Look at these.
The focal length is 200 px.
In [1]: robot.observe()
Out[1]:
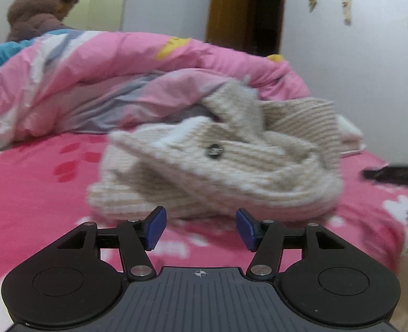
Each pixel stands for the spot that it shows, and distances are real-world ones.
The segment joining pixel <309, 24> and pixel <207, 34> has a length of 114.1 centimeters.
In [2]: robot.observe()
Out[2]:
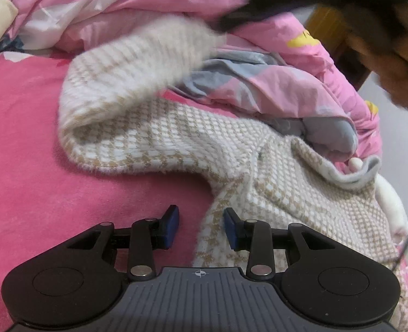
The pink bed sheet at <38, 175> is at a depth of 11.6 centimeters.
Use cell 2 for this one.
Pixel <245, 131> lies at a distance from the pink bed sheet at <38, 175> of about 24.6 centimeters.
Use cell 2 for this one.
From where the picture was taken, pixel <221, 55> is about 32.4 centimeters away.
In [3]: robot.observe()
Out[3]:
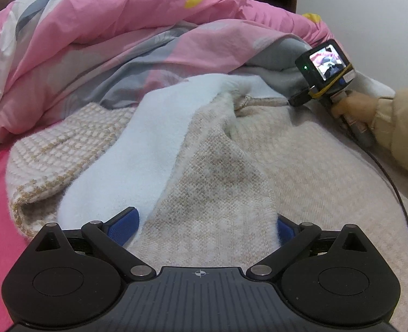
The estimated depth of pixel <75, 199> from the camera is 14.5 centimeters.
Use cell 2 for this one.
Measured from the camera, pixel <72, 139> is 13.6 centimeters away.
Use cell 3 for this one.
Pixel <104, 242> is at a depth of 7.6 centimeters.
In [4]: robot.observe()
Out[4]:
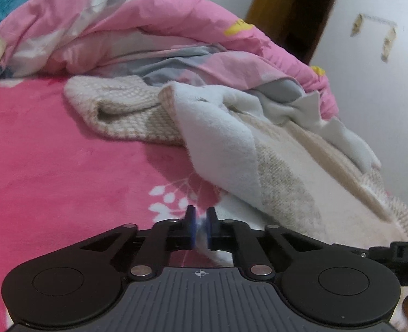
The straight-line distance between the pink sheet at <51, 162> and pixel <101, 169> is 5.1 centimeters.
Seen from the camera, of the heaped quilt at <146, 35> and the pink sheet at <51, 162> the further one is the heaped quilt.
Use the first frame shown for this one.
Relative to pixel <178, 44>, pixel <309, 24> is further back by 84.5 centimeters.
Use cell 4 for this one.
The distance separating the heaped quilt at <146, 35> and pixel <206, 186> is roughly 35.2 centimeters.
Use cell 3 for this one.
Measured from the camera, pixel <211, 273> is 6.5 centimeters away.
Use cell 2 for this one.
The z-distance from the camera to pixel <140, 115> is 20.4 centimeters.
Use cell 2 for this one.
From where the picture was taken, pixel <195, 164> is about 17.0 centimeters away.
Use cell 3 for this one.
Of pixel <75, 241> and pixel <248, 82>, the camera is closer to pixel <75, 241>.
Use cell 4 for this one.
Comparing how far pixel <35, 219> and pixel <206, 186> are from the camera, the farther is pixel <206, 186>.
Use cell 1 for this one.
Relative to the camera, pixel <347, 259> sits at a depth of 5.9 centimeters.
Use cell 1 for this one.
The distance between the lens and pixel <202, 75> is 51.5 centimeters.
